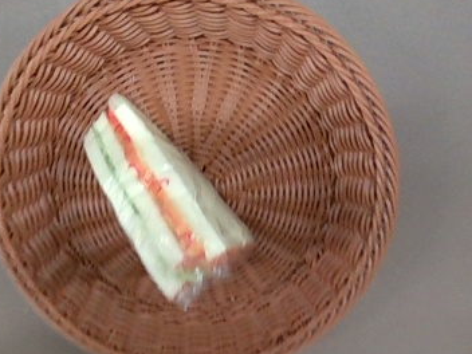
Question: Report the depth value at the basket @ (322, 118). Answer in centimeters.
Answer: around 39 centimeters

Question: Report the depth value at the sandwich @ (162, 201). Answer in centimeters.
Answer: around 32 centimeters

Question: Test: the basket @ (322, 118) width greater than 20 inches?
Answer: no

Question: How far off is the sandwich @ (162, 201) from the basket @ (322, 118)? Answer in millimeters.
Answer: around 147 millimeters

